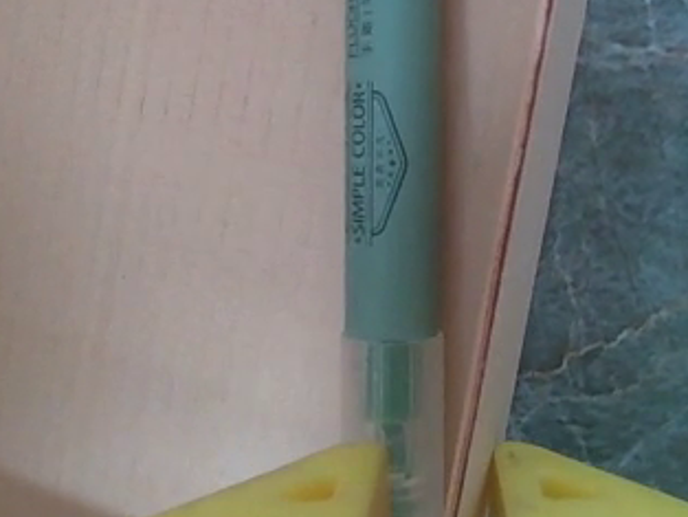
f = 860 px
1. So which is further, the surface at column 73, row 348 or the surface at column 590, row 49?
The surface at column 73, row 348.
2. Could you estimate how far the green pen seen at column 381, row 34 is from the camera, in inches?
3.9 inches.
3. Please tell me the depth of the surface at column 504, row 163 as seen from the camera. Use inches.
4.0 inches.
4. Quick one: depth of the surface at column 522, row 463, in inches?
3.4 inches.
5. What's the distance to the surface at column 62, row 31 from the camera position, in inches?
4.9 inches.
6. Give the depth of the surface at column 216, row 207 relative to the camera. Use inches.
4.7 inches.
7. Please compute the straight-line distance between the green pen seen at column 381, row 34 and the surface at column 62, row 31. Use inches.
2.1 inches.
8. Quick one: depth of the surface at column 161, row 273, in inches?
4.8 inches.
